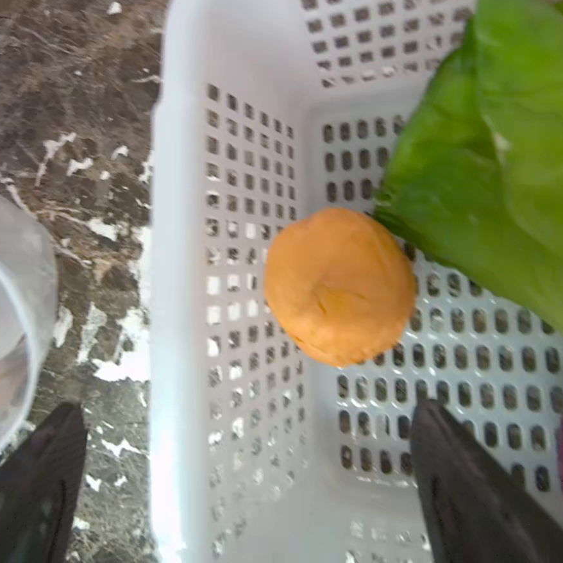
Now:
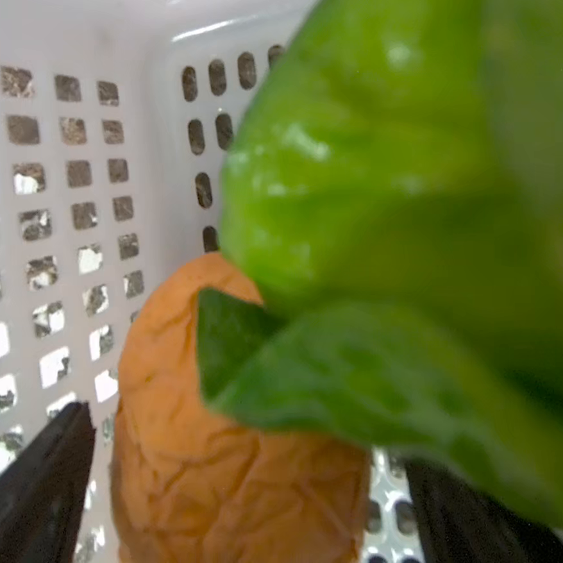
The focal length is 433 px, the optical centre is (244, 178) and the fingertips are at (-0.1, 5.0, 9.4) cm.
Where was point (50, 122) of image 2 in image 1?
[272, 140]
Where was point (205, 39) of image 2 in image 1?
[339, 111]
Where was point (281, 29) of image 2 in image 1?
[384, 110]
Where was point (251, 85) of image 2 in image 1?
[364, 137]
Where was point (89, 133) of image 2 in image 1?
[283, 150]
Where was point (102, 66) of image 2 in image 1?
[289, 119]
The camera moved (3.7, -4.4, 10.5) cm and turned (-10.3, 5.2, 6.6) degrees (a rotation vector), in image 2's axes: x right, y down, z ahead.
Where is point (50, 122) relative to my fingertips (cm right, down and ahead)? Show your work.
In image 1: (272, 140)
Lens distortion: small
Without the rotation = (272, 140) rotated by (10.3, -5.2, -6.6) degrees = (224, 59)
Parallax in x = 224 - 50 = 174 px
Pixels from centre = 224 - 244 = -20 px
Depth = (focal length * move right - pixels from centre * move ahead) / parallax = (433 * 3.7 - (-20) * 10.5) / 174 = (1602.1 - (-210)) / 174 = 1812.1 / 174 = 10.4 cm
Right of the camera = (x - centre x) * depth / focal length = (50 - 244) * 10.4 / 433 = -4.7 cm
Down from the camera = (y - centre y) * depth / focal length = (122 - 178) * 10.4 / 433 = -1.3 cm
From the fingertips = (right, down, depth) - fingertips = (-4.7, -1.3, 10.4) - (-0.1, 5.0, 9.4) = (-4.6, -6.3, 1.0) cm
Would closing now pinch that exact spot? no
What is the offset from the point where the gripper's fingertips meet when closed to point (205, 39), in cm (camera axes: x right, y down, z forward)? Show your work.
In image 1: (339, 111)
Lens distortion: small
Without the rotation = (339, 111) rotated by (10.3, -5.2, -6.6) degrees = (289, 21)
Parallax in x = 289 - 205 = 84 px
Pixels from centre = 289 - 244 = 45 px
Depth = (focal length * move right - pixels from centre * move ahead) / parallax = (433 * 3.7 - 45 * 10.5) / 84 = (1602.1 - 472.5) / 84 = 1129.6 / 84 = 13.4 cm
Right of the camera ~ -1.2 cm
Down from the camera ~ -4.1 cm
From the fingertips = (right, down, depth) - fingertips = (-1.2, -4.1, 13.4) - (-0.1, 5.0, 9.4) = (-1.1, -9.1, 4.0) cm
Would closing now pinch that exact spot? no
